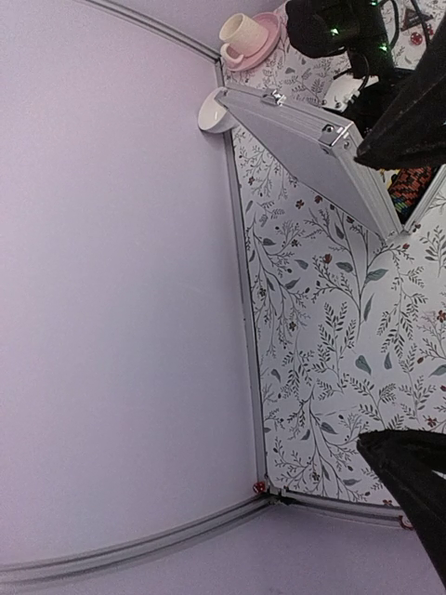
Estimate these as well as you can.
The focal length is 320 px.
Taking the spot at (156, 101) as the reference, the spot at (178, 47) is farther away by 101 mm.
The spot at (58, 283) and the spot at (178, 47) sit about 779 mm from each other.
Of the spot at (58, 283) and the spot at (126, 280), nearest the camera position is the spot at (58, 283).
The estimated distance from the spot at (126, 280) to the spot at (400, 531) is 603 mm.
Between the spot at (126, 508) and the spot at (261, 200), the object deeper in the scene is the spot at (261, 200).
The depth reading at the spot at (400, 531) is 351 mm.
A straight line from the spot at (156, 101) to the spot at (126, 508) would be 796 mm long.
